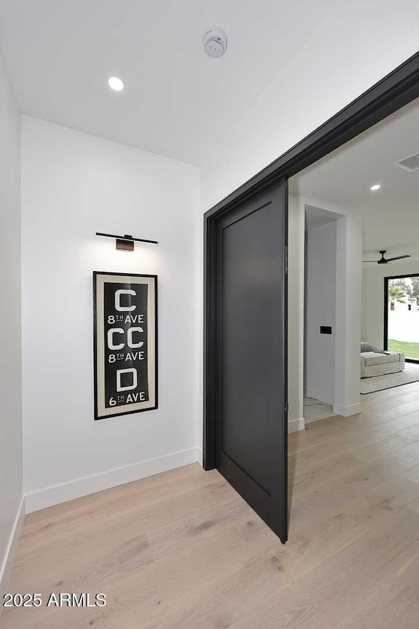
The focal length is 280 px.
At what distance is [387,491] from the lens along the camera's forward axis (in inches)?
85.7

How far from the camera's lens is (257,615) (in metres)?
1.28

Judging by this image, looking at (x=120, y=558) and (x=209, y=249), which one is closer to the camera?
(x=120, y=558)

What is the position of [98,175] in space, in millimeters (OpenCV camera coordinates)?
(-878, -1095, 2176)

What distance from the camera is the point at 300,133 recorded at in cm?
145

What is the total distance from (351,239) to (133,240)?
9.97ft

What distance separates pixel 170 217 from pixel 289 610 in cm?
266

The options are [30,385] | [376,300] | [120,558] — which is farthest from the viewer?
[376,300]

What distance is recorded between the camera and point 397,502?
204cm

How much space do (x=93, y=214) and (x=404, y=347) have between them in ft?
28.5

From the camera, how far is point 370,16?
1.09 meters

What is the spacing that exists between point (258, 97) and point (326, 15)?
0.56 meters

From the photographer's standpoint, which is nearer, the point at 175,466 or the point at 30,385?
the point at 30,385

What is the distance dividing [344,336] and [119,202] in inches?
127

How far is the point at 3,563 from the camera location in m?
1.41

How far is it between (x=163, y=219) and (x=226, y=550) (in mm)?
2442

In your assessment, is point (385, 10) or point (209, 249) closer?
point (385, 10)

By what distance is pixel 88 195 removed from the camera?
213 cm

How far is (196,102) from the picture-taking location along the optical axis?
1.86 metres

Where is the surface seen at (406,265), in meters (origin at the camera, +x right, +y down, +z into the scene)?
(5.26, -1.30, 7.35)

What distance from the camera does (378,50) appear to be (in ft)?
3.55

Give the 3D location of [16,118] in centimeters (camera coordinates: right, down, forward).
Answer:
(-128, -129, 182)

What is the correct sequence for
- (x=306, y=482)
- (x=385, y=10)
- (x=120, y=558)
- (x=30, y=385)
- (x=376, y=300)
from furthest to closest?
(x=376, y=300) → (x=306, y=482) → (x=30, y=385) → (x=120, y=558) → (x=385, y=10)
